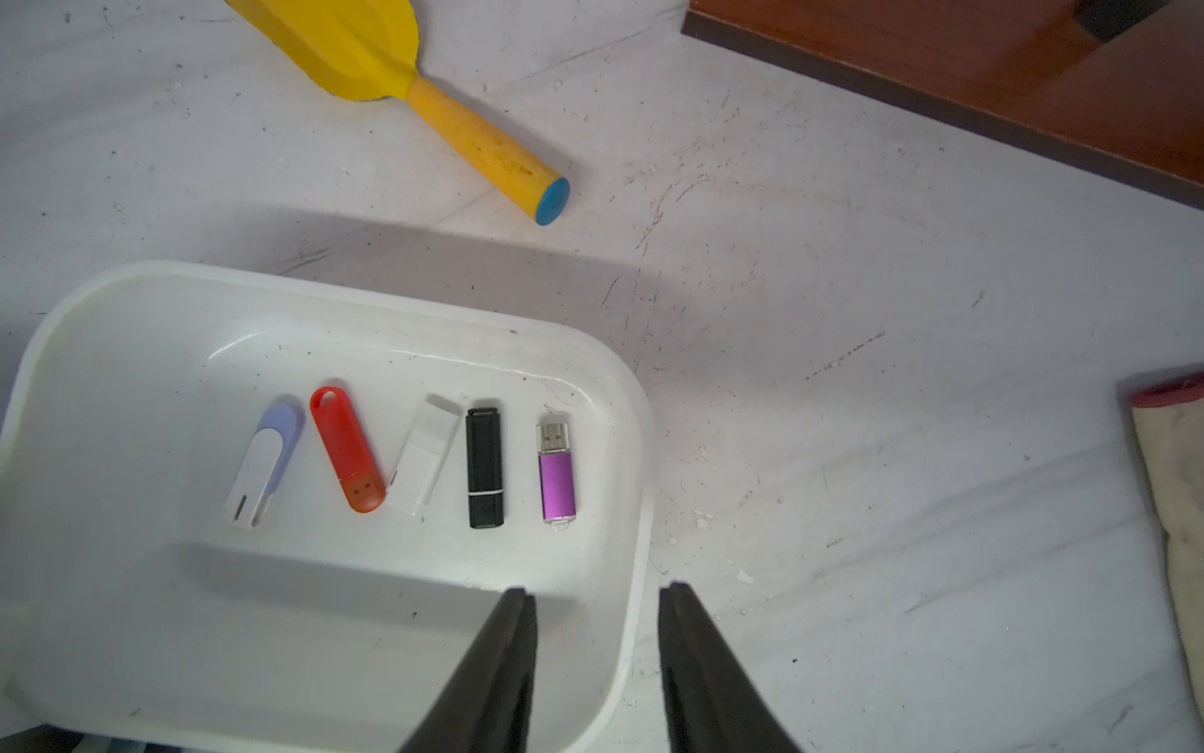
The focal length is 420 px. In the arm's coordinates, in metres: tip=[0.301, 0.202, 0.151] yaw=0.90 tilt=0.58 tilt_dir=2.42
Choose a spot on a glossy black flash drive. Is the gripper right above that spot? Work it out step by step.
Glossy black flash drive: pixel (483, 432)
Spot straight below the gripper: (589, 499)
Error right in the image ≈ -0.057 m
Error up in the image ≈ 0.033 m
Image right, in the arm's axes = (cos(yaw), sin(yaw)) = (cos(0.90), sin(0.90)) = (0.622, 0.783)
Image up, in the arm's axes = (-sin(yaw), cos(yaw)) = (-0.783, 0.622)
Move = error right · image right + error up · image up = -0.057 · (0.622, 0.783) + 0.033 · (-0.783, 0.622) = (-0.061, -0.024) m
Target = tip + move = (0.301, 0.202) + (-0.061, -0.024) = (0.240, 0.178) m
Distance to move = √((-0.061)² + (-0.024)²) = 0.066 m
Lined up (within 0.02 m)? 0.066 ≥ 0.02, so no
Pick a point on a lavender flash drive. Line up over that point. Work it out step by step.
Lavender flash drive: pixel (554, 432)
Spot straight below the gripper: (589, 499)
Error right in the image ≈ -0.020 m
Error up in the image ≈ 0.033 m
Image right, in the arm's axes = (cos(yaw), sin(yaw)) = (cos(0.90), sin(0.90)) = (0.622, 0.783)
Image up, in the arm's axes = (-sin(yaw), cos(yaw)) = (-0.783, 0.622)
Move = error right · image right + error up · image up = -0.020 · (0.622, 0.783) + 0.033 · (-0.783, 0.622) = (-0.038, 0.005) m
Target = tip + move = (0.301, 0.202) + (-0.038, 0.005) = (0.263, 0.207) m
Distance to move = √((-0.038)² + 0.005²) = 0.038 m
Lined up before the move (within 0.02 m)? 0.038 ≥ 0.02, so no
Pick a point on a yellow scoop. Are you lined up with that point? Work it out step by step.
Yellow scoop: pixel (348, 40)
Spot straight below the gripper: (589, 499)
Error right in the image ≈ -0.136 m
Error up in the image ≈ 0.233 m
Image right, in the arm's axes = (cos(yaw), sin(yaw)) = (cos(0.90), sin(0.90)) = (0.622, 0.783)
Image up, in the arm's axes = (-sin(yaw), cos(yaw)) = (-0.783, 0.622)
Move = error right · image right + error up · image up = -0.136 · (0.622, 0.783) + 0.233 · (-0.783, 0.622) = (-0.267, 0.038) m
Target = tip + move = (0.301, 0.202) + (-0.267, 0.038) = (0.034, 0.240) m
Distance to move = √((-0.267)² + 0.038²) = 0.270 m
Lined up (within 0.02 m)? 0.270 ≥ 0.02, so no
